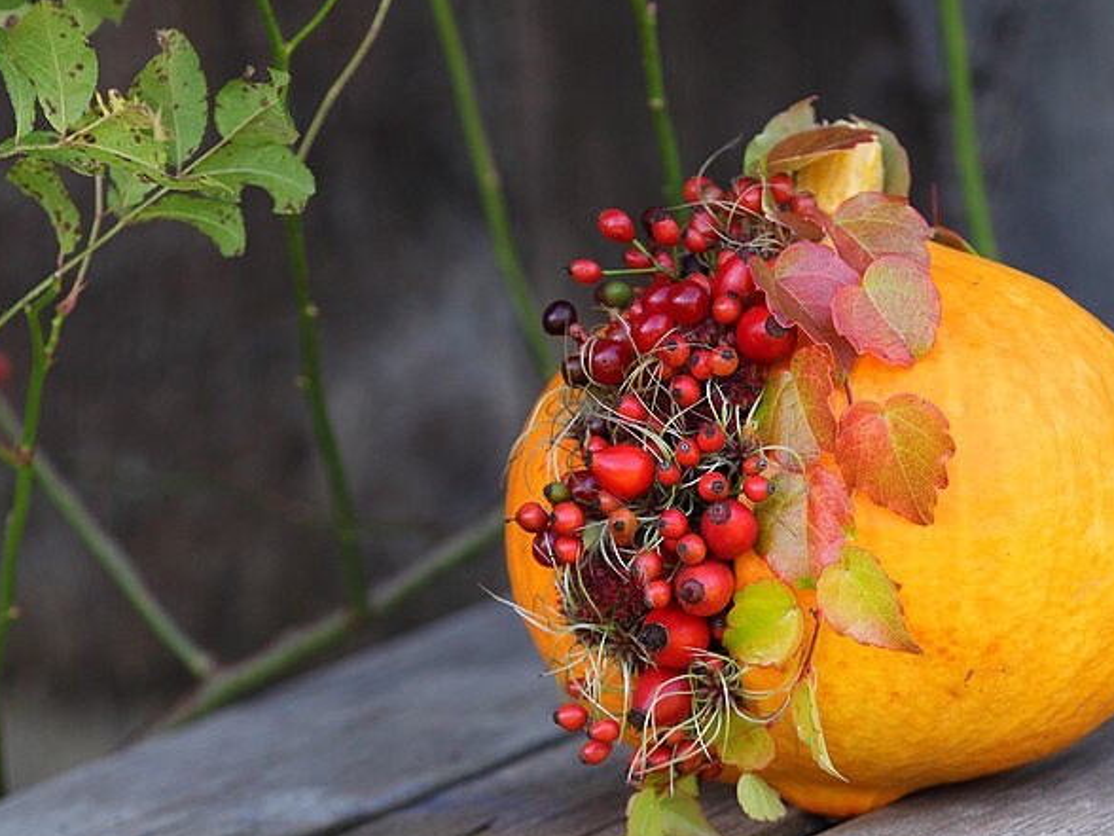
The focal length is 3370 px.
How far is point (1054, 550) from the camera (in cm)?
84.5
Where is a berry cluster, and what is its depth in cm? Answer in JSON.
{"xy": [662, 467], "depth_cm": 82.3}
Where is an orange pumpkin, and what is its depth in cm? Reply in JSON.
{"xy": [974, 573], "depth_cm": 83.7}
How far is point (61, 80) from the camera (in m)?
0.845
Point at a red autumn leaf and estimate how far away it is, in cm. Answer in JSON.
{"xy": [897, 454], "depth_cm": 82.2}
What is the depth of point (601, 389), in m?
0.846
